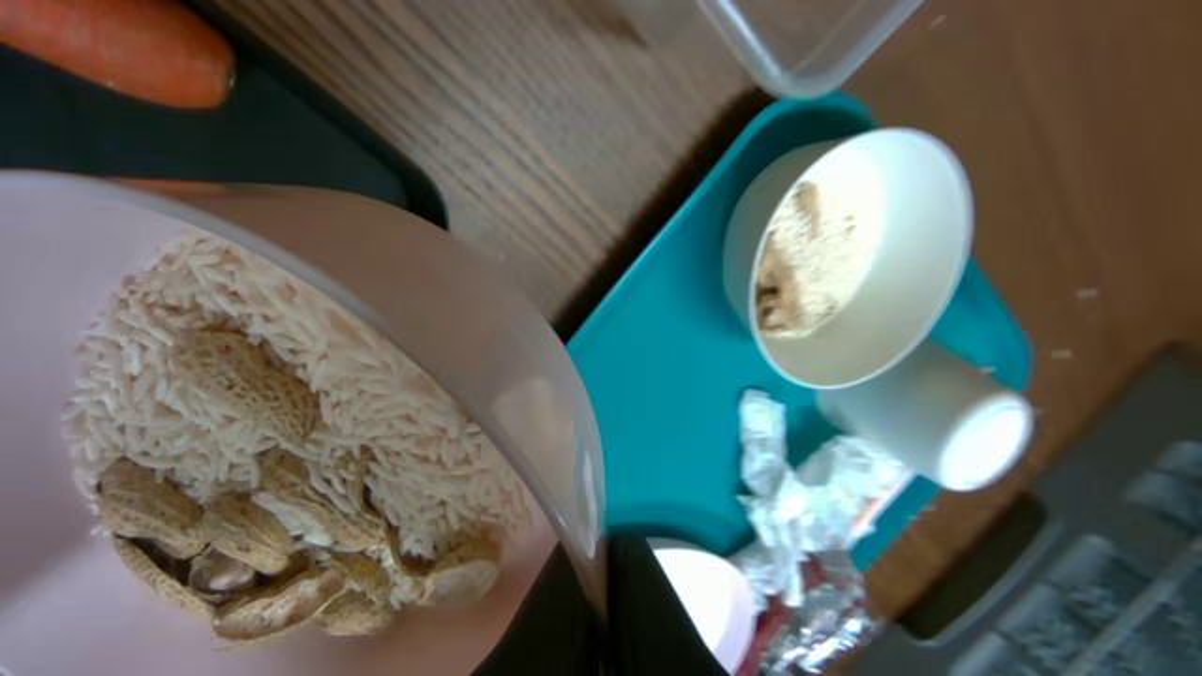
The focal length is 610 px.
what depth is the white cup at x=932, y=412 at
It's about 29.8 centimetres away.
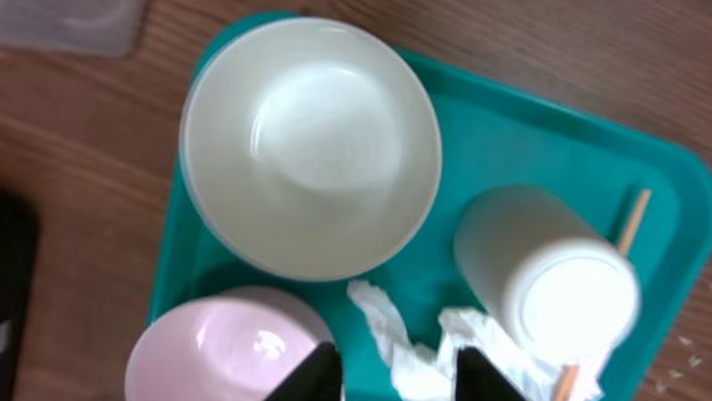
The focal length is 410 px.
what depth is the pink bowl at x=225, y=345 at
It's about 25.9 centimetres away.
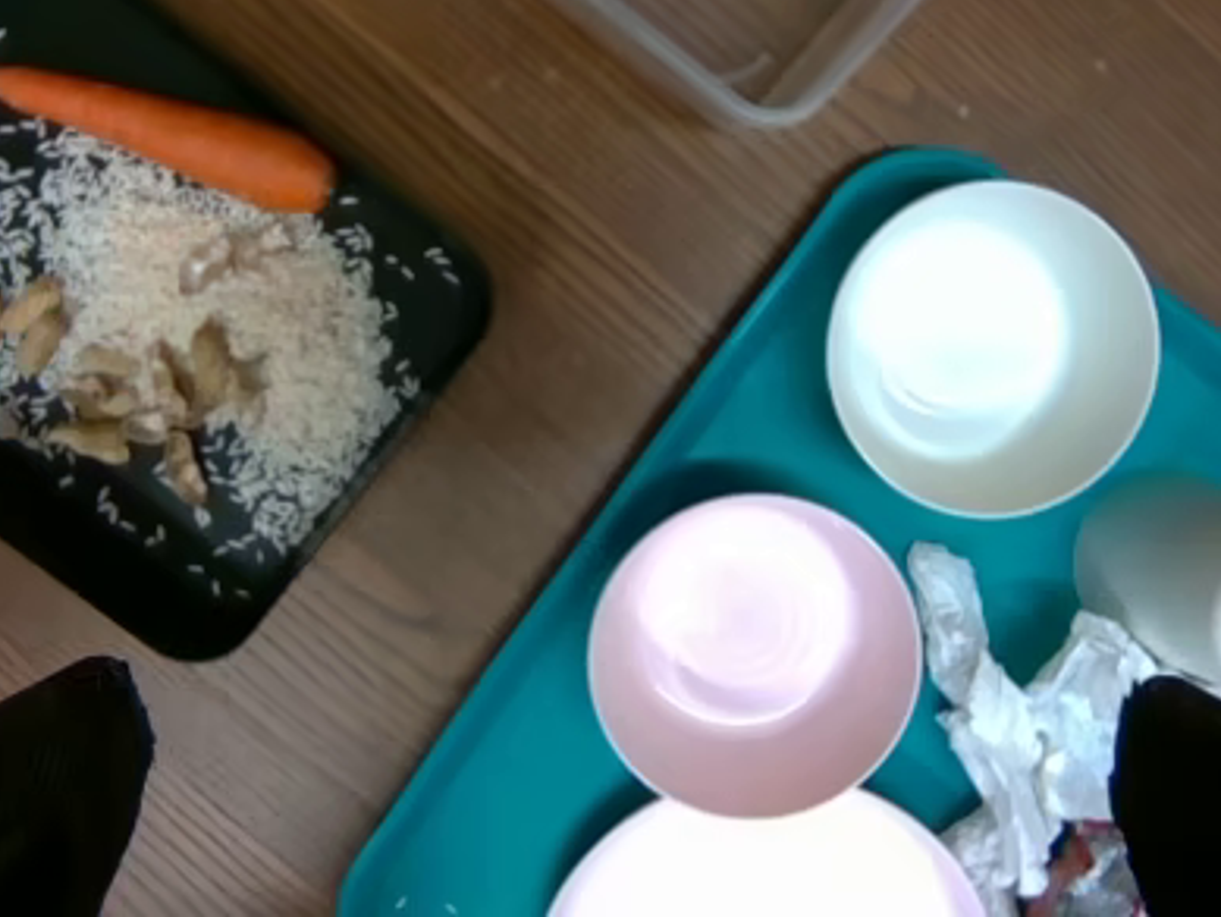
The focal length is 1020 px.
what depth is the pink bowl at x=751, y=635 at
It's about 40.8 centimetres away.
